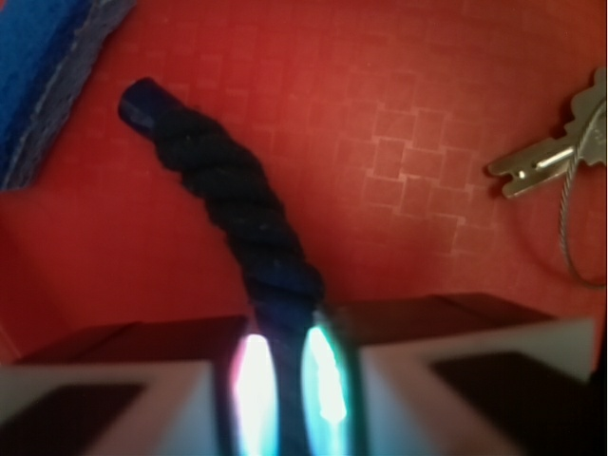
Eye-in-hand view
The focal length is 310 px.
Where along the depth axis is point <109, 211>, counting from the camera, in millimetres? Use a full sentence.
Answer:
Point <109, 211> lies at roughly 86 millimetres from the camera.
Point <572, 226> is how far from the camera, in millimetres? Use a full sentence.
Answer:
The z-distance from the camera to point <572, 226> is 73 millimetres.
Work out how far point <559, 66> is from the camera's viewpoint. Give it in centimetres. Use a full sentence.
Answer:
Point <559, 66> sits 6.9 centimetres from the camera.
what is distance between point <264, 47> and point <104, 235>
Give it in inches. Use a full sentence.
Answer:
The vector from point <264, 47> to point <104, 235> has a length of 2.6 inches.
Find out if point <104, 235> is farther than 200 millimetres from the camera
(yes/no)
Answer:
no
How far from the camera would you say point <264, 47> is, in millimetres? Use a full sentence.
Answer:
Point <264, 47> lies at roughly 76 millimetres from the camera.
